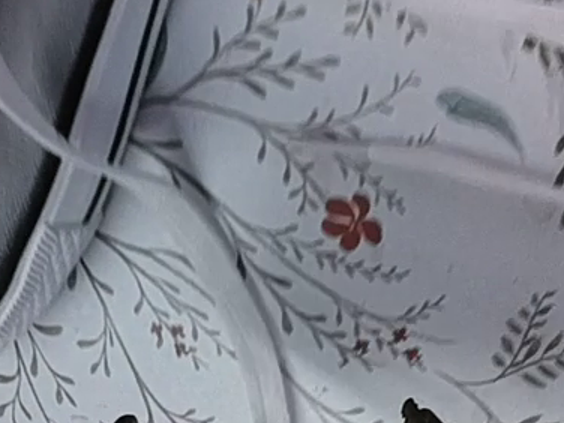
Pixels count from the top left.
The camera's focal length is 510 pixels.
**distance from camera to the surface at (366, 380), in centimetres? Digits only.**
12.7

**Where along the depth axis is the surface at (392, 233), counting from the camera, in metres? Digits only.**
0.119

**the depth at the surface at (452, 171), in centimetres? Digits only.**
11.3

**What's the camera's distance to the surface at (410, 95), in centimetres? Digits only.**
11.2

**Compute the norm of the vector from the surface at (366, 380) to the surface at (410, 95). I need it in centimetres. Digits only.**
7.2

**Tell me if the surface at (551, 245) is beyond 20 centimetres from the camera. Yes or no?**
No

